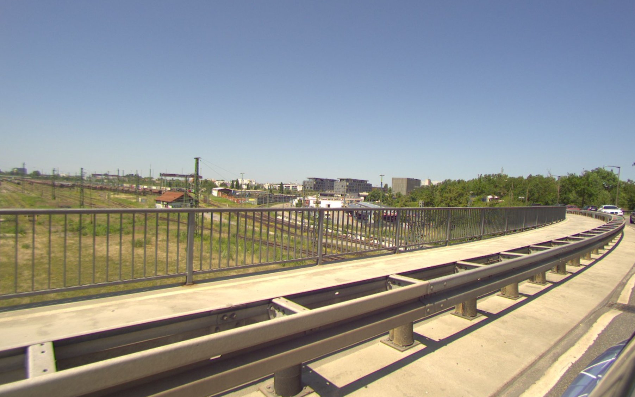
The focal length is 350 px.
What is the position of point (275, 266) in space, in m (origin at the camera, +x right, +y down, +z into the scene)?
(-5.11, 7.88, 41.92)

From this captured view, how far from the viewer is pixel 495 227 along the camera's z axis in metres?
11.9

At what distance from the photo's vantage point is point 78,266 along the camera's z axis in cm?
3859

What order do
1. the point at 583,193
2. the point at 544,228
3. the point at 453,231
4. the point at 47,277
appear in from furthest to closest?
the point at 583,193
the point at 47,277
the point at 544,228
the point at 453,231

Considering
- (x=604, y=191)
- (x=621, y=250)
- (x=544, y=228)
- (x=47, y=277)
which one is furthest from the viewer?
(x=604, y=191)

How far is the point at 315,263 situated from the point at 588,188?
204 ft

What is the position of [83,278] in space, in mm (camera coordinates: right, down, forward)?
(-22984, 7564, 33880)

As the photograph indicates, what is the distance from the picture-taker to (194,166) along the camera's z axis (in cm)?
6097

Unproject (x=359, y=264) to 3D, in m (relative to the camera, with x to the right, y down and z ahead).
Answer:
(5.62, 8.44, 46.83)

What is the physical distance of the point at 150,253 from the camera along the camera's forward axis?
1867 inches

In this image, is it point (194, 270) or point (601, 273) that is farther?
point (194, 270)

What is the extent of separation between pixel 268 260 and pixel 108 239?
30296 millimetres

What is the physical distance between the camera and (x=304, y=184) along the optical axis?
262ft

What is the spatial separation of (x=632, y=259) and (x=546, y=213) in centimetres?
917

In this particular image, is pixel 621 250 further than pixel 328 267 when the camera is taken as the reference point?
No

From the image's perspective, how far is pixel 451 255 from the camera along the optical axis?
311 inches

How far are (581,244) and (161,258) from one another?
46.0 metres

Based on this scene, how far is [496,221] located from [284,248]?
48.0 metres

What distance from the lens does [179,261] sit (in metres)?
42.9

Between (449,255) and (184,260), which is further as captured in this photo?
(184,260)

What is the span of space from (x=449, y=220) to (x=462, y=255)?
163 centimetres

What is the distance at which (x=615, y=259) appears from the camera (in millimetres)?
8656

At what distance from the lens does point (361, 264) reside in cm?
4705
